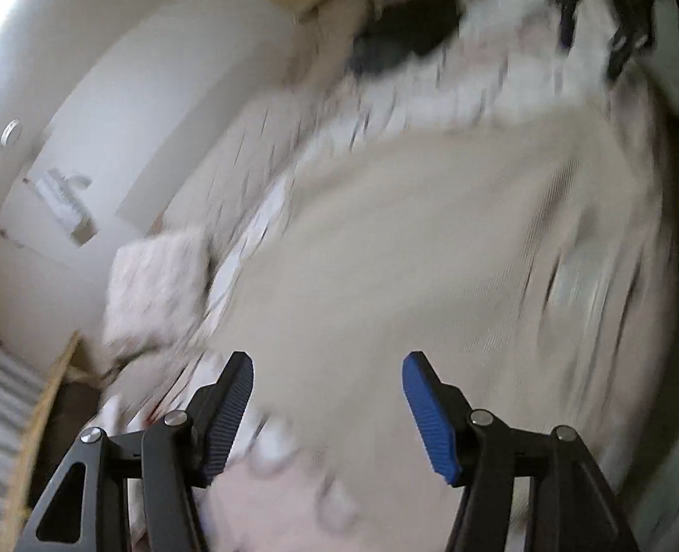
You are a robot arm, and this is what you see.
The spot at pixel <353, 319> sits 34.6cm from the camera.
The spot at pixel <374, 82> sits 75.8cm from the camera.
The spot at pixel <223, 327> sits 60.2cm from the camera.
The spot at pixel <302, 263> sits 50.4cm from the camera.
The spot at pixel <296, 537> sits 21.3cm from the camera.
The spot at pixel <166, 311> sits 68.1cm from the camera.
